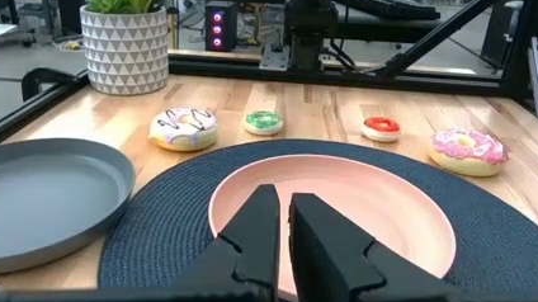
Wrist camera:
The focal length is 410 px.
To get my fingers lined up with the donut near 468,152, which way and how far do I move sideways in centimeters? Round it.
24 cm to the right
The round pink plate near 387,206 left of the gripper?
no
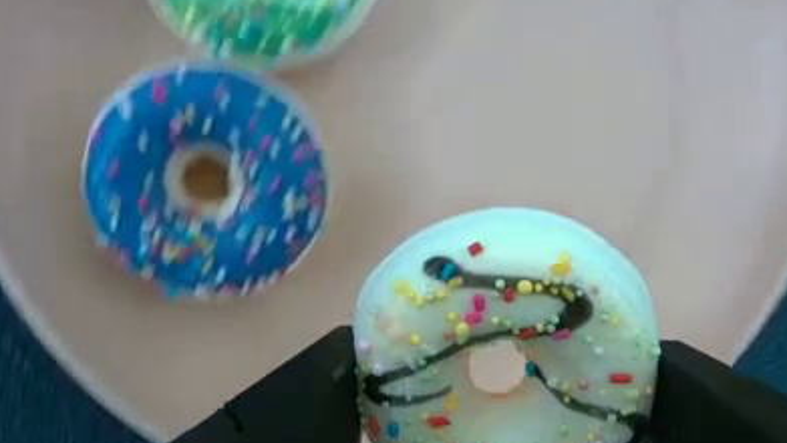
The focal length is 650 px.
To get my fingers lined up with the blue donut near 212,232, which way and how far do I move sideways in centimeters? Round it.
6 cm to the left
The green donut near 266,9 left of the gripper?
yes
